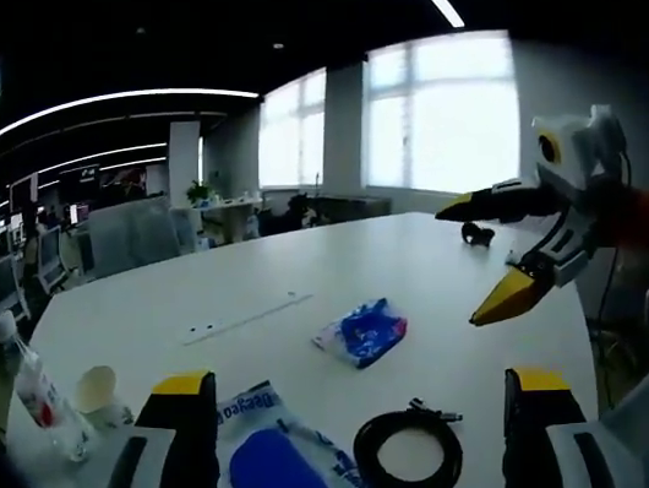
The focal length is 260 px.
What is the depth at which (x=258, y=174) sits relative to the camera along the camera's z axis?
4501 millimetres

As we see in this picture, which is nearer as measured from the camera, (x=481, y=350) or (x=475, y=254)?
(x=481, y=350)

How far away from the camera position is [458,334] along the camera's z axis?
371mm

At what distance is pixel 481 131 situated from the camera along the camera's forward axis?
6.118 ft

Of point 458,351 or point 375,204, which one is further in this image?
point 375,204

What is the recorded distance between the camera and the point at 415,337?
1.232ft

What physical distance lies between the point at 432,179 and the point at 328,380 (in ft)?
7.99

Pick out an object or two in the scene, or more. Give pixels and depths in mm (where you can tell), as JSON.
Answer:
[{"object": "crumpled blue wrapper", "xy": [363, 331], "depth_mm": 380}, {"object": "blue disc", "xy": [290, 478], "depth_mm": 152}, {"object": "coiled black cable", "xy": [408, 456]}, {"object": "white table", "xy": [303, 270], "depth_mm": 703}]

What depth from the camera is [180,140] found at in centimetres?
469.9

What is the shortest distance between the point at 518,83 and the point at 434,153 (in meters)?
1.14

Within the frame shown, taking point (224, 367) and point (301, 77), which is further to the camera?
point (301, 77)

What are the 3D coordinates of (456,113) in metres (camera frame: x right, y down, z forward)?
(1.196, -1.270, 2.005)

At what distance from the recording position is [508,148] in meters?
1.71

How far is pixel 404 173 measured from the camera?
255.7cm

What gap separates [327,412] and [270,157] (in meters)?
4.40

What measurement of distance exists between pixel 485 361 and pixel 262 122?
15.860 feet

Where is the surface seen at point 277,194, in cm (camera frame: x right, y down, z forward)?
(-56.2, -58.9, 301.4)

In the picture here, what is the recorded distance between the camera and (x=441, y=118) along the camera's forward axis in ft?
6.99
